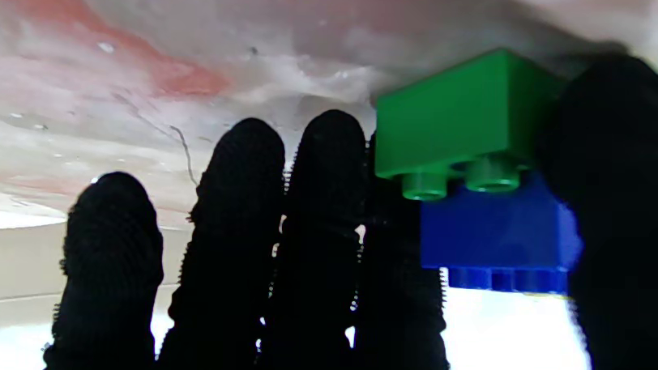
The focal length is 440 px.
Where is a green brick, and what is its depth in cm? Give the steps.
Location: (457, 121)
Endpoints: (461, 64), (477, 190)
Size in the image = √((477 - 461)² + (190 - 64)²) = 127 px
Physical size ≈ 2.4 cm
Distance from the camera = focal length × physical size / size in the image = 440 × 2.4 / 127 = 8.3 cm
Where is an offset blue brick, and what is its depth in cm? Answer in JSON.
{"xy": [500, 237], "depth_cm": 9.2}
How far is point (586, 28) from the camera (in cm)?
7.3
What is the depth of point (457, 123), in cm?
8.4
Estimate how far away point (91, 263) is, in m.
0.090
